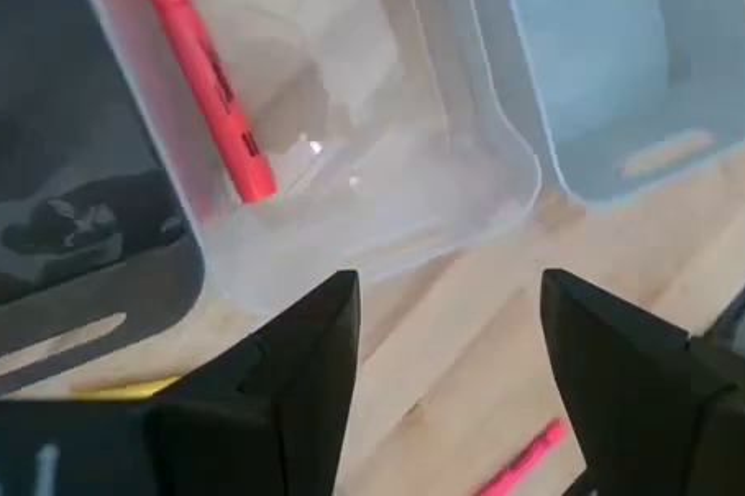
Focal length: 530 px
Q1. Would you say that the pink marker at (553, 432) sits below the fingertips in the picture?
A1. Yes

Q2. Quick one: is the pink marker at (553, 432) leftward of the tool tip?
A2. No

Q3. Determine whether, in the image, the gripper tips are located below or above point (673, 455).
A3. Above

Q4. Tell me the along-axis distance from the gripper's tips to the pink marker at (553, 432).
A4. 7.6 in

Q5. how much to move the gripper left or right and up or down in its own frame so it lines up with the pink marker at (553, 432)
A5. 3.6 in to the right, 8.5 in down

